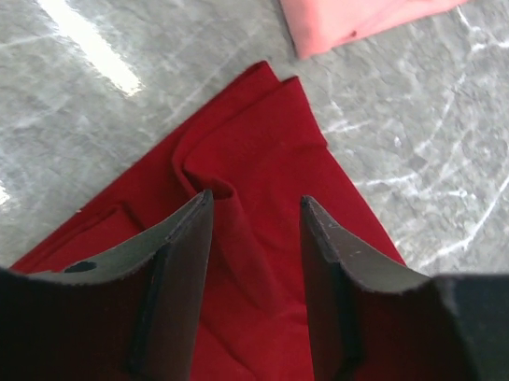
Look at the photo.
The arm's lateral step to align the jaws with the red cloth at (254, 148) is 5 mm left.
The remaining forward travel before the fingers are even with the red cloth is 68 mm.
